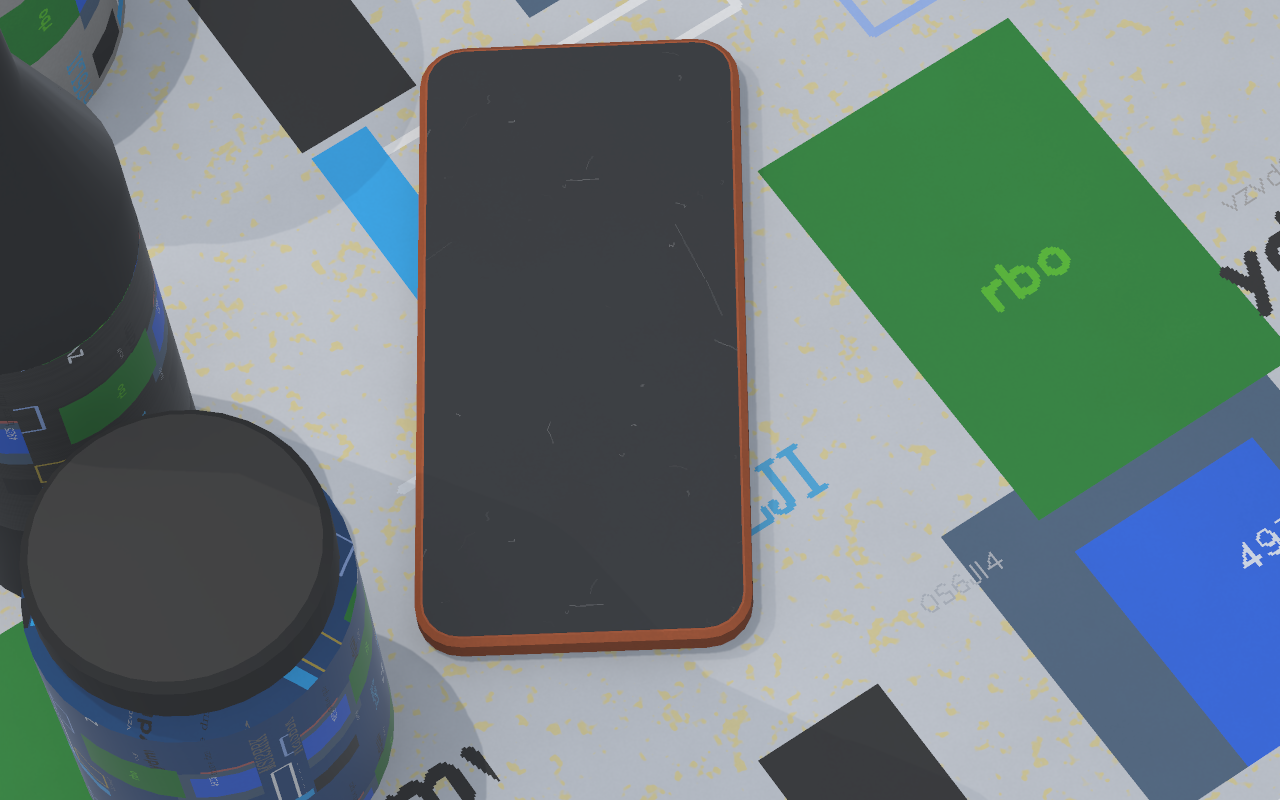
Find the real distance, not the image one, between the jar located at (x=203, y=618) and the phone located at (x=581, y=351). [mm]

roughly 160 mm

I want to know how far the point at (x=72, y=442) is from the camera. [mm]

roughly 1017 mm

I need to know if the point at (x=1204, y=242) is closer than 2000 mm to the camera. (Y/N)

Y

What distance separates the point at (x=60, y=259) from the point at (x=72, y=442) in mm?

roughly 67 mm

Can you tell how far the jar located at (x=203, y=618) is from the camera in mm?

roughly 972 mm

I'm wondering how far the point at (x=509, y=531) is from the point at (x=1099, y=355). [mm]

roughly 144 mm

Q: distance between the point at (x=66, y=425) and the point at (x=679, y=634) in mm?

roughly 151 mm

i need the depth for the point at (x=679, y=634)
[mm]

roughly 1067 mm

